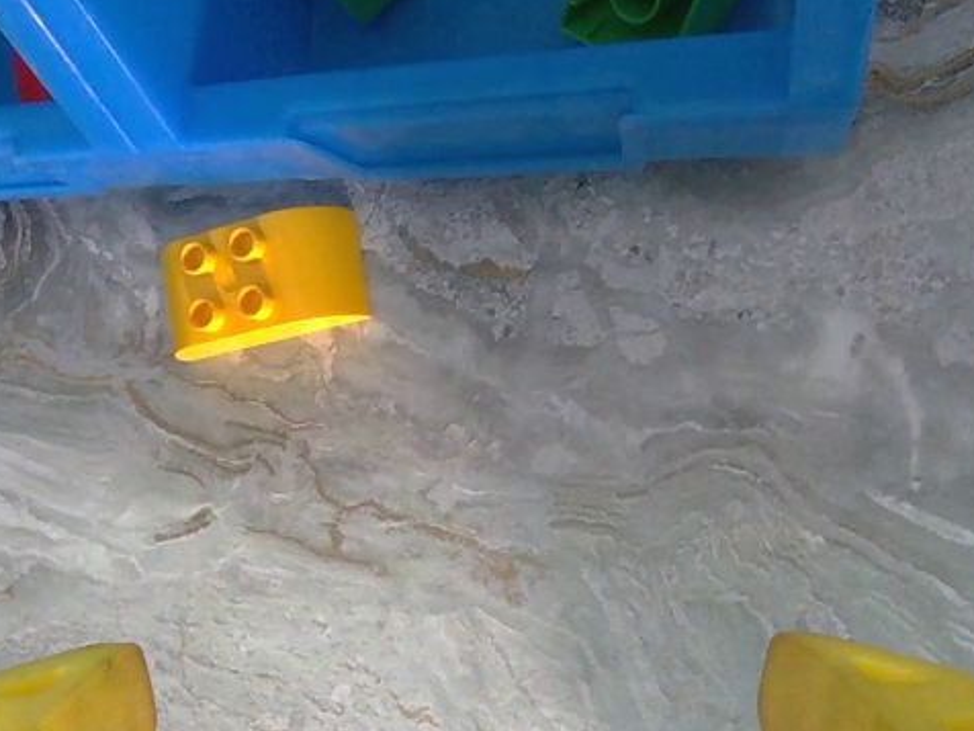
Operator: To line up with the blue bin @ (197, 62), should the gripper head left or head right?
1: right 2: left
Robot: 2: left
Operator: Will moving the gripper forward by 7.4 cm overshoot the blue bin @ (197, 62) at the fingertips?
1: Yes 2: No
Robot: 2: No
